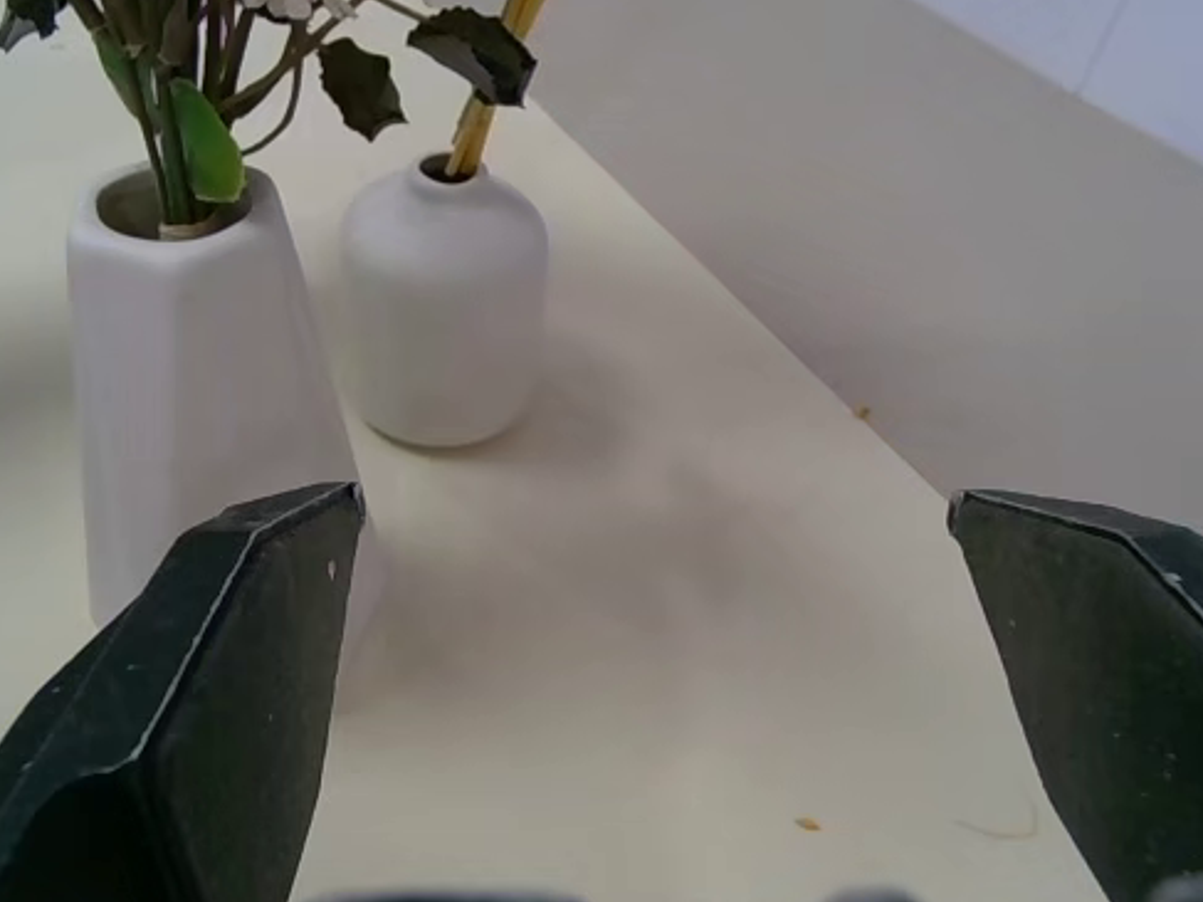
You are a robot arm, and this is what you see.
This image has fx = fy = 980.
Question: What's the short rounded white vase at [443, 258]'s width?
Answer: 69 millimeters

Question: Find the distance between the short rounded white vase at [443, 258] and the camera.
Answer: 306 millimeters

